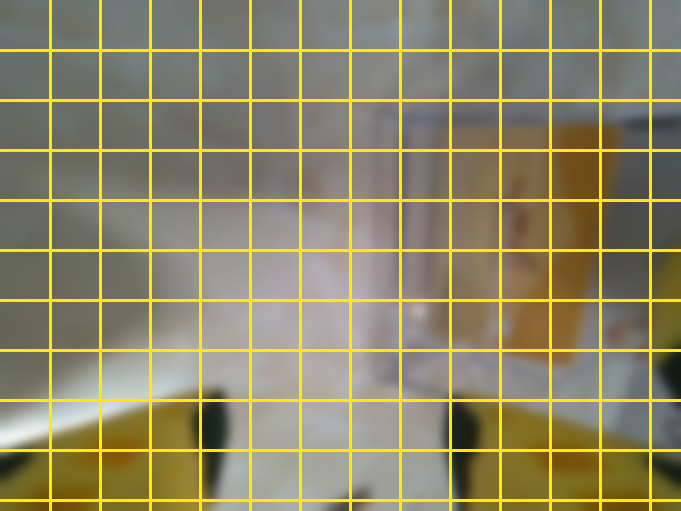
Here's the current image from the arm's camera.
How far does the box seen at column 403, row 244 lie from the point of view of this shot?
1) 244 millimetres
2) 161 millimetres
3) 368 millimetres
2
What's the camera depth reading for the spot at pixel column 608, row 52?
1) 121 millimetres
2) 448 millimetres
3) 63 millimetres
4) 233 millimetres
4
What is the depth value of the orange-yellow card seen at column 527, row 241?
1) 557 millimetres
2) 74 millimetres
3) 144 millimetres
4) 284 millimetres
3
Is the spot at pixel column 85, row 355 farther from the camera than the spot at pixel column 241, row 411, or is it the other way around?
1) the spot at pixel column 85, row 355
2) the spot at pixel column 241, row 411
2
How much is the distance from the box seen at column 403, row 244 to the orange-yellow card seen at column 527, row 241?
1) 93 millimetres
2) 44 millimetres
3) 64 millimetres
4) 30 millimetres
2
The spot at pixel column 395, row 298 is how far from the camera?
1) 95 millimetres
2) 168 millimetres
2
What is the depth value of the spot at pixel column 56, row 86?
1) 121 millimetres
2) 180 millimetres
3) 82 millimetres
3
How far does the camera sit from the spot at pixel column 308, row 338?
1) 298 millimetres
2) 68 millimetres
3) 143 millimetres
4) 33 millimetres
3
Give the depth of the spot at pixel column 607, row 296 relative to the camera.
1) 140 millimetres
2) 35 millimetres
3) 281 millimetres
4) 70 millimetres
1
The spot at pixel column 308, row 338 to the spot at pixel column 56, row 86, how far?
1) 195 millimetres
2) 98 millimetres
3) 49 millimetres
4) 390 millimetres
2
